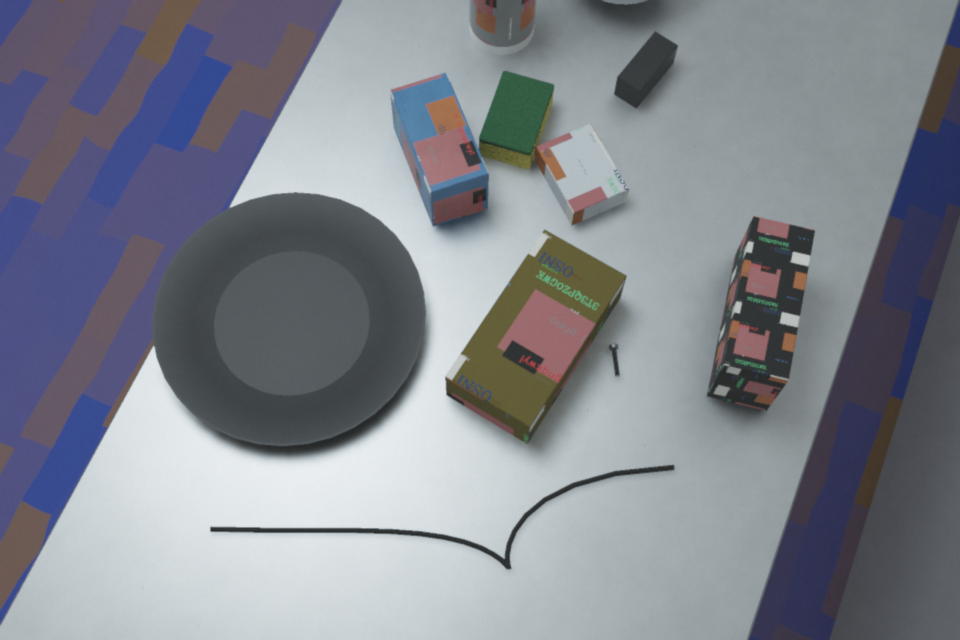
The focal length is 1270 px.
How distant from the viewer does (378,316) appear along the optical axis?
4.075 ft

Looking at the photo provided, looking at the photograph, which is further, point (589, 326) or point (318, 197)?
point (318, 197)

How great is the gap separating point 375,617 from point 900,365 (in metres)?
1.125

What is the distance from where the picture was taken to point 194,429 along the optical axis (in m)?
1.205

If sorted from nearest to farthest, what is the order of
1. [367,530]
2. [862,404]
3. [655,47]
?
[367,530], [655,47], [862,404]

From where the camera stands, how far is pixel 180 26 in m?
2.178

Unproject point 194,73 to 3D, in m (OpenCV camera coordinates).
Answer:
(-0.483, -0.417, 2.144)

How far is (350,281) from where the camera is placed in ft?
4.129

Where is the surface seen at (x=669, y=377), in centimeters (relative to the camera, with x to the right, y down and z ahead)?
(18.4, 5.6, 122.9)

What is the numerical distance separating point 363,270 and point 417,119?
0.158 m

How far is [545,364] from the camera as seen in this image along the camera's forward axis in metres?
1.172

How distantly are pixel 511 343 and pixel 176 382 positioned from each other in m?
0.319

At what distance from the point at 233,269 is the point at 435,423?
256mm

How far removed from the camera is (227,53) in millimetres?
2159

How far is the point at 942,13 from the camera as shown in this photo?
1.387 metres

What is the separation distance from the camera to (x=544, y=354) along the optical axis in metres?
1.176

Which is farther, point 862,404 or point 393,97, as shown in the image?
point 862,404
